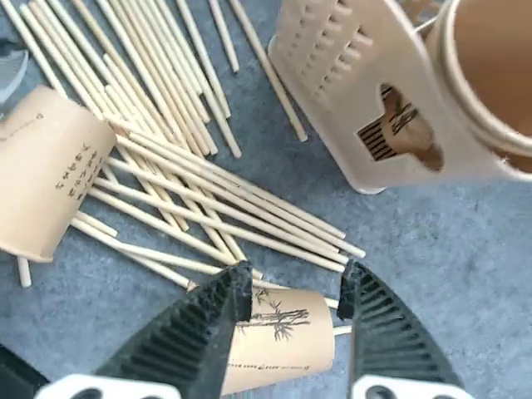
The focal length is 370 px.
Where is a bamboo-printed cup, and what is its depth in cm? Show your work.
Location: (278, 337)
Edge pixels: (277, 381), (280, 288)
Size in pixels = sqrt((280 - 277)**2 + (381 - 288)**2) = 93 px
Real size ~ 5.4 cm
Depth = focal length * real size / size in pixels = 370 * 5.4 / 93 = 21.5 cm
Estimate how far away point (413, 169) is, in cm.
19.4
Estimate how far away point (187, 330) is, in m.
0.094
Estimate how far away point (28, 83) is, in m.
0.259
